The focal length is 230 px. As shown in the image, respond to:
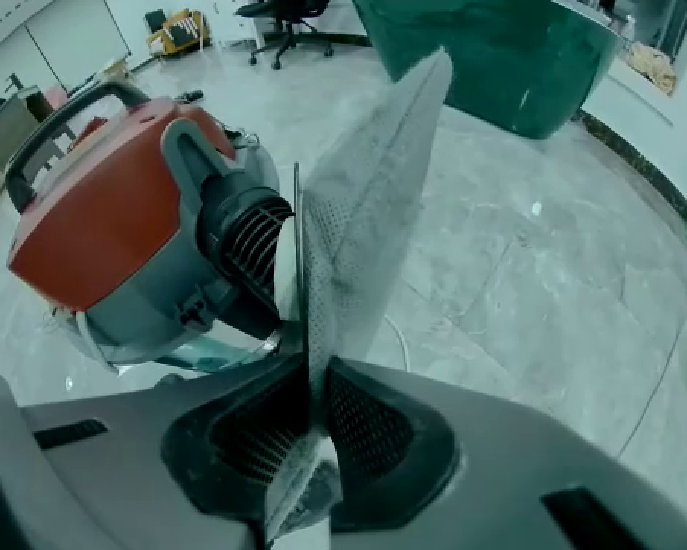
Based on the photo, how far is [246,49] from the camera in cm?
159.8

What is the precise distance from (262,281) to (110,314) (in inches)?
4.81

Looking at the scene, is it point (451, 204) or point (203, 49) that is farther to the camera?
point (203, 49)

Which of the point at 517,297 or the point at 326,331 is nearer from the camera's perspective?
the point at 326,331

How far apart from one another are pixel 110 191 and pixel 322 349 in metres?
0.136

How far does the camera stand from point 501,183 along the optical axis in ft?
2.058

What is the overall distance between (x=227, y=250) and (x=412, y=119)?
11.8 centimetres

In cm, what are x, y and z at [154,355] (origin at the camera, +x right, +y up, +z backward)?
(-15.3, -7.2, -15.1)

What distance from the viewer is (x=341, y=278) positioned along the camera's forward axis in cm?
10.5

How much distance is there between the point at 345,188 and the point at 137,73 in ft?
18.582

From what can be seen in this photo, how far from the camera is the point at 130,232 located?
0.321ft

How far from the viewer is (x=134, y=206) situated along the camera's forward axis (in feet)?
0.308

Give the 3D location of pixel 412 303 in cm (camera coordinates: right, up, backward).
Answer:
(14.6, -6.3, -49.2)

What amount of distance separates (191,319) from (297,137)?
0.828m

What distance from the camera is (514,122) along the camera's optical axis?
69.7cm

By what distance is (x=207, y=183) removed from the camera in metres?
0.115

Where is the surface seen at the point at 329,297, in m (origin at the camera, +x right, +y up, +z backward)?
(-0.006, -0.010, -0.103)

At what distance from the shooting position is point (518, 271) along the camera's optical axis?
0.509m

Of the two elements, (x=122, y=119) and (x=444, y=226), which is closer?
(x=122, y=119)

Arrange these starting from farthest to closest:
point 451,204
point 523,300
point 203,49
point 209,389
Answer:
point 203,49, point 451,204, point 523,300, point 209,389

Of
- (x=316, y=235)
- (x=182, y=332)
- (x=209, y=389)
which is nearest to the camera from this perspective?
(x=209, y=389)

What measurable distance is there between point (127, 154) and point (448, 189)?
27.94 inches

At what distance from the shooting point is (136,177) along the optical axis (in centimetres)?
8.9
